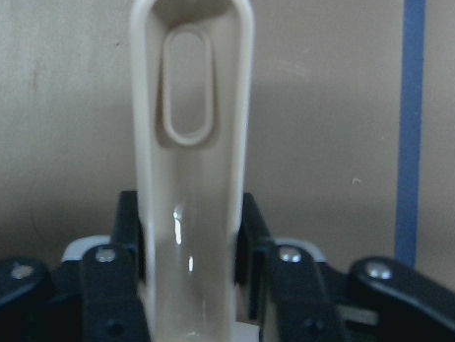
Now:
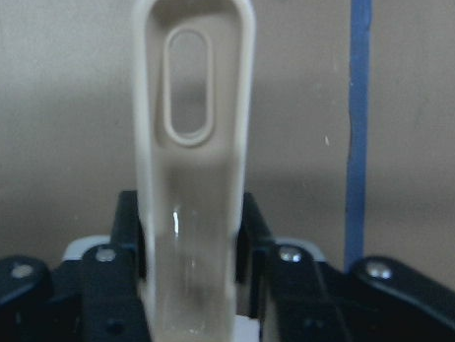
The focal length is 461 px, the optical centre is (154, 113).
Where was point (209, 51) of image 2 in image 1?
moved
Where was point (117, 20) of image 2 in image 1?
out of view
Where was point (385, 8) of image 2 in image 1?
out of view
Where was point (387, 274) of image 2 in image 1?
on the gripper
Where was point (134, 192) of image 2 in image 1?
on the gripper
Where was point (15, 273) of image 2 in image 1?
on the gripper
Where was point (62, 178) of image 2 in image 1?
out of view
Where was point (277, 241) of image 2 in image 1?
on the gripper
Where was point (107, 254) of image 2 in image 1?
on the gripper
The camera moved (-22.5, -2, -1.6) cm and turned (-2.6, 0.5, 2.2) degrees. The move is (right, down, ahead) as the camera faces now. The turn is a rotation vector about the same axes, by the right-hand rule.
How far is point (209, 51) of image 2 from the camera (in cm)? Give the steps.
In image 1: it moved, so can't triangulate
Estimated depth ≈ 16.3 cm
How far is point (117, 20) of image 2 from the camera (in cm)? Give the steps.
In image 1: out of view, so can't triangulate
Estimated depth ≈ 24.0 cm
